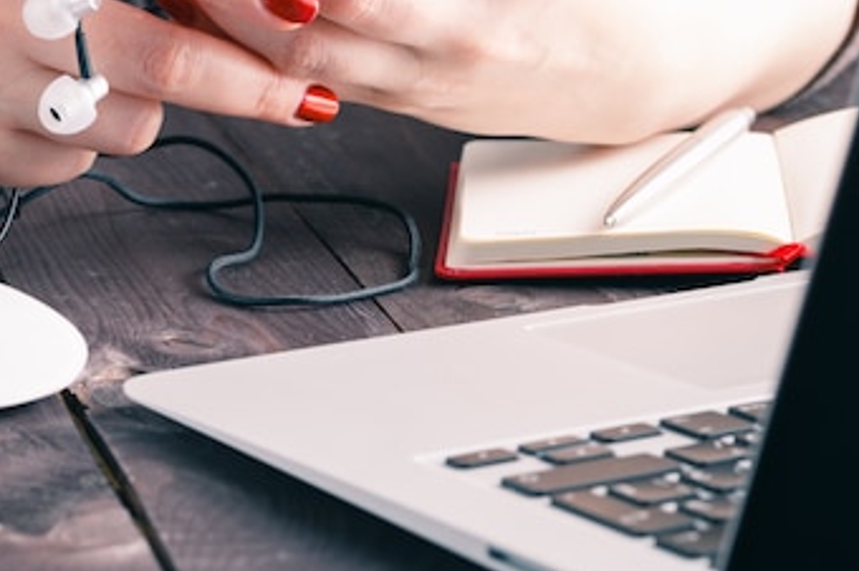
I'm curious how wide the white pen at <680, 162> is.
~9 mm
Based on this photo, what's the distance between the laptop keyboard at <642, 473> and the white pen at <680, 162>?
~239 mm
